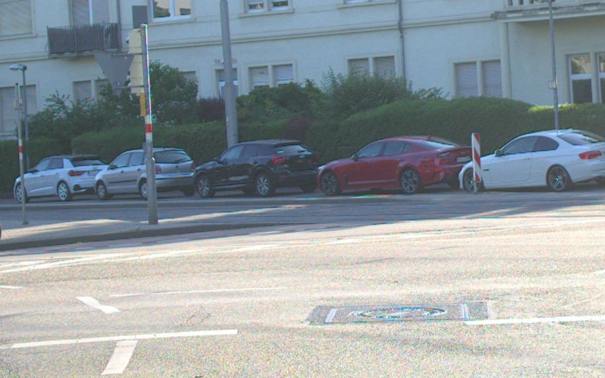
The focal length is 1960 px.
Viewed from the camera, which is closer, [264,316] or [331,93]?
[264,316]

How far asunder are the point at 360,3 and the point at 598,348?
6123 cm

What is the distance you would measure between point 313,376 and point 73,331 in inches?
132

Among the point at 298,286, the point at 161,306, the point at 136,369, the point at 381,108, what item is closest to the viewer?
the point at 136,369

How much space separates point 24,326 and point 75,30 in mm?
64893

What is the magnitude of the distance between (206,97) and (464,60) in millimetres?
11567

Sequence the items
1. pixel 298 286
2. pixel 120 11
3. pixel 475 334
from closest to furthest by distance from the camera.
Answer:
pixel 475 334 < pixel 298 286 < pixel 120 11

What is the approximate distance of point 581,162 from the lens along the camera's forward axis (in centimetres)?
4435

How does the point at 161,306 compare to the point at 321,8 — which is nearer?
the point at 161,306

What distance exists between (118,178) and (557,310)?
45177 millimetres

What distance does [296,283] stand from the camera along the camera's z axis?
56.6 ft

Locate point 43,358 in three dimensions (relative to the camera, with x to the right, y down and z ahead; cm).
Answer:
(-165, 107, 1258)

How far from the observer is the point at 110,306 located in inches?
622

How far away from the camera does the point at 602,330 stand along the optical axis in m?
12.8

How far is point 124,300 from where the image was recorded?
16.2m

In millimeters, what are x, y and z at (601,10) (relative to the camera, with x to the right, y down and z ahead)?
(10086, -6003, 66003)

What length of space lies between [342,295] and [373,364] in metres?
4.25

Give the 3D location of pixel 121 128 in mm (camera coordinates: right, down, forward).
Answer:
(-5988, -1979, 65322)

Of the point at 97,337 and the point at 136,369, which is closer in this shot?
the point at 136,369

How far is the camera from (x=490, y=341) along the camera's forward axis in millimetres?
12404

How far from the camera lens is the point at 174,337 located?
13.2 m

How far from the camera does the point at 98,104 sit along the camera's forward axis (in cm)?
6889

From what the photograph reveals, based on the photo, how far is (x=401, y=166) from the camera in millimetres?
49368
